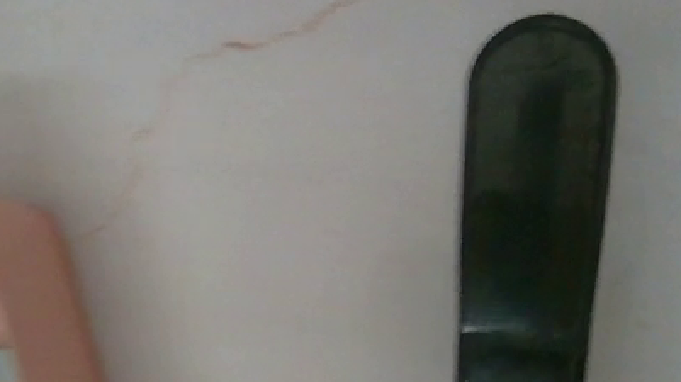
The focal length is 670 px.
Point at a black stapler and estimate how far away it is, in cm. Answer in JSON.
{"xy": [535, 316], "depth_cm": 13.5}
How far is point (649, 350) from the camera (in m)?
0.176
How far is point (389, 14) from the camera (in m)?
0.185
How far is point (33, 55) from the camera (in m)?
0.220
